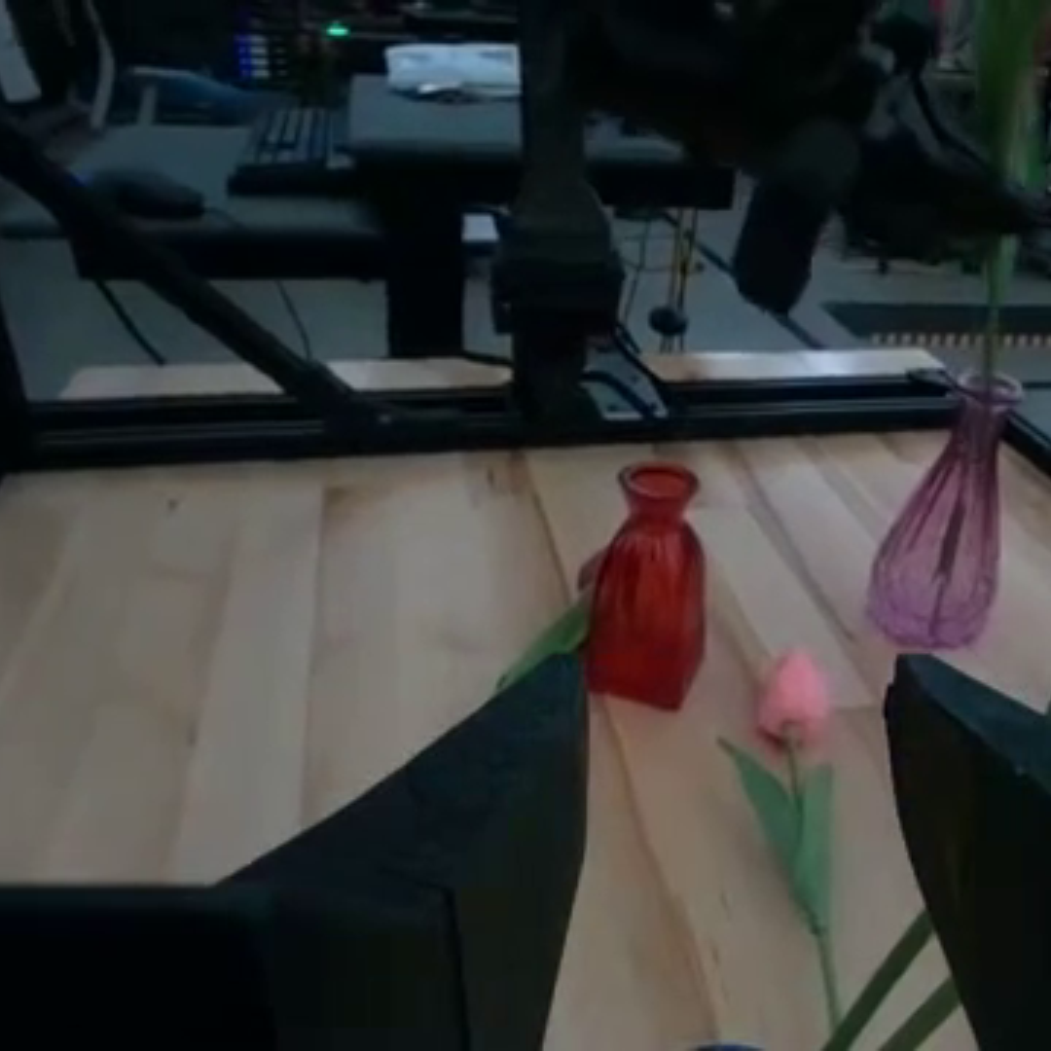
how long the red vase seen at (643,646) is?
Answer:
0.113 meters
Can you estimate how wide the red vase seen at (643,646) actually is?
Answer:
0.053 meters
